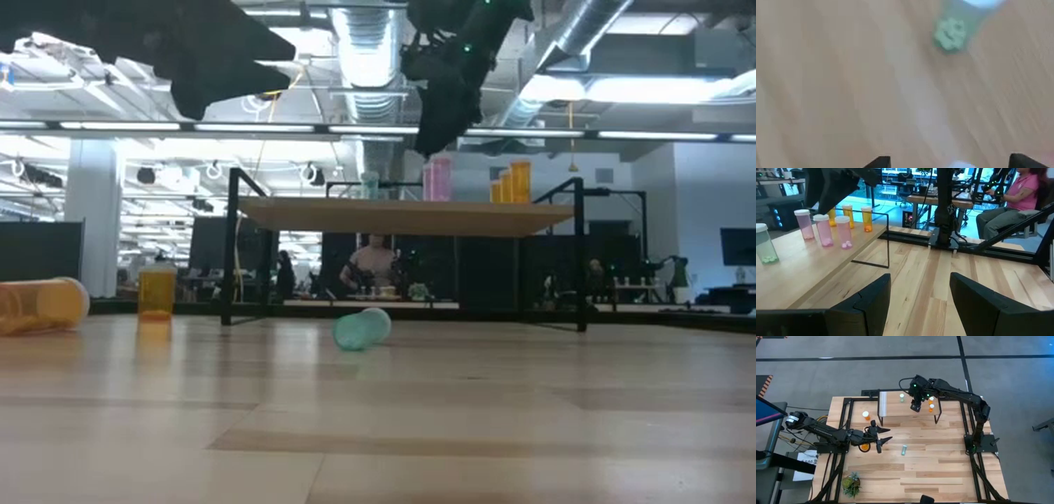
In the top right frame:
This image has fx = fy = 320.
In camera coordinates, the surface at (x=772, y=45) has a depth of 191 millimetres.
Measured point to point, the surface at (x=1029, y=129) and the surface at (x=998, y=144) are 22 millimetres apart.
The surface at (x=998, y=144) appears at a camera distance of 186 millimetres.
The camera is separated from the surface at (x=905, y=80) by 191 millimetres.
The actual distance between the surface at (x=932, y=51) and the surface at (x=905, y=80) is close to 25 millimetres.
